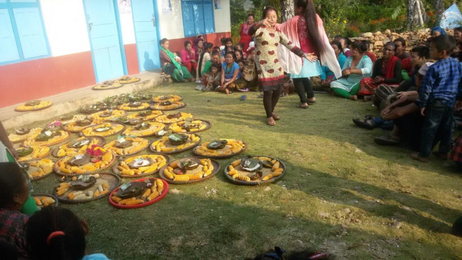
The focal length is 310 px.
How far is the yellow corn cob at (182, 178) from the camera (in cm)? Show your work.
Opposite edges: (174, 178), (189, 178)
Real size ≈ 17.5 cm
Apparent size = 189 - 174 = 15 px
Depth = focal length · real size / apparent size = 310 · 17.5 / 15 = 361.7 cm
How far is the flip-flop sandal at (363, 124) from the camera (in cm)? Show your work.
Opposite edges: (352, 121), (373, 125)
Real size ≈ 34.7 cm
Apparent size = √((373 - 352)² + (125 - 121)²) = 21 px
Depth = focal length · real size / apparent size = 310 · 34.7 / 21 = 512.2 cm
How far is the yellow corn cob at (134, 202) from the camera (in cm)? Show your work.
Opposite edges: (124, 204), (144, 201)
Real size ≈ 21.1 cm
Apparent size = √((144 - 124)² + (204 - 201)²) = 20 px
Depth = focal length · real size / apparent size = 310 · 21.1 / 20 = 327.1 cm
